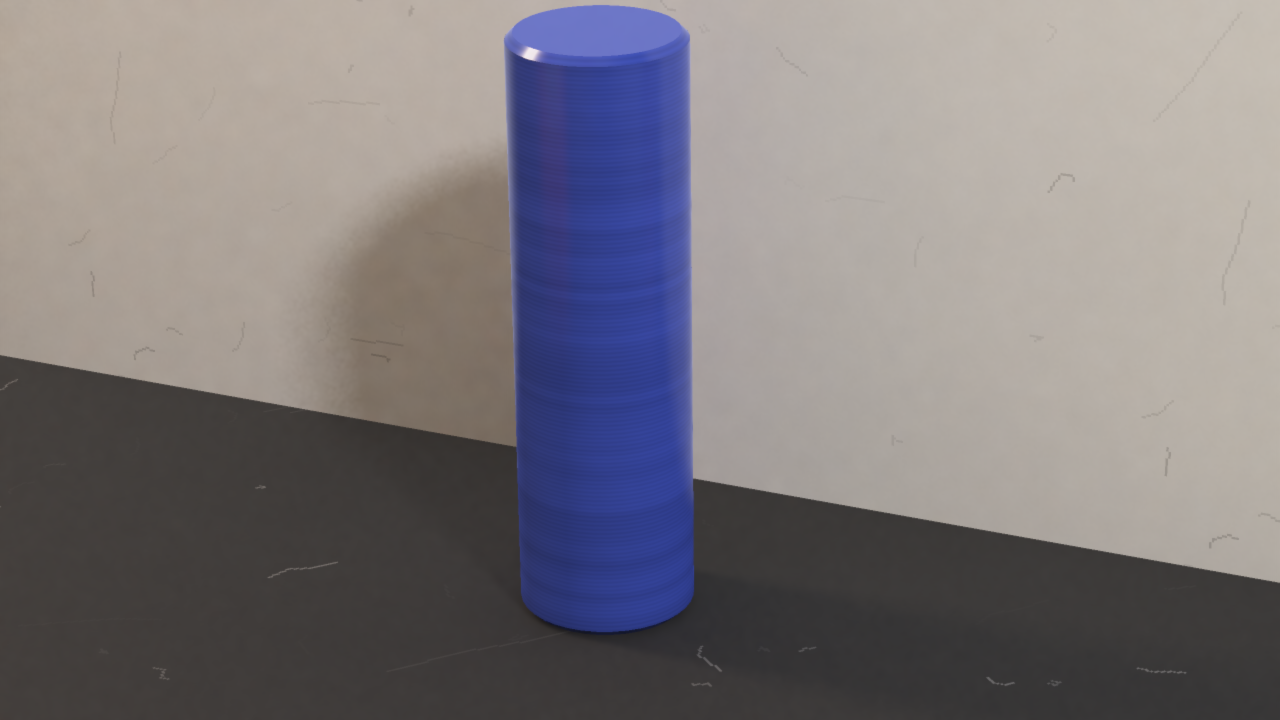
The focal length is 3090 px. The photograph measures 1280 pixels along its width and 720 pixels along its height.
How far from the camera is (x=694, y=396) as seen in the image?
49.1 cm

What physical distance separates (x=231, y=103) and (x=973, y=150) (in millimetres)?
127

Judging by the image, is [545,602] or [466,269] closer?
[545,602]

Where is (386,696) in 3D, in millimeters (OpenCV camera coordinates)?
(-36, 47, 434)

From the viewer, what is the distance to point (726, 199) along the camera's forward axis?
0.47 meters

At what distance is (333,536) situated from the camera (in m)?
0.48

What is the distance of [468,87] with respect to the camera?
19.16 inches

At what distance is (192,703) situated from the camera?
43.2 cm

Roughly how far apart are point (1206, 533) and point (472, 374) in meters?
0.12

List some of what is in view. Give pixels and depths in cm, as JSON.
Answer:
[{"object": "cylinder", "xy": [602, 314], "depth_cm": 42.8}]

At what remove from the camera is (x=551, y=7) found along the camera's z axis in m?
0.47

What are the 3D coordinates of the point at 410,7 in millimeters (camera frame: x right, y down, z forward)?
(-36, -55, 485)

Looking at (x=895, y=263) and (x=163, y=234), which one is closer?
(x=895, y=263)

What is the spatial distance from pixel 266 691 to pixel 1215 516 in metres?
0.14

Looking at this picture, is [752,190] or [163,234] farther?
[163,234]

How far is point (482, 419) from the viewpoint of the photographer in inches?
20.06

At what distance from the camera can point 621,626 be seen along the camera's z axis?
0.45 meters
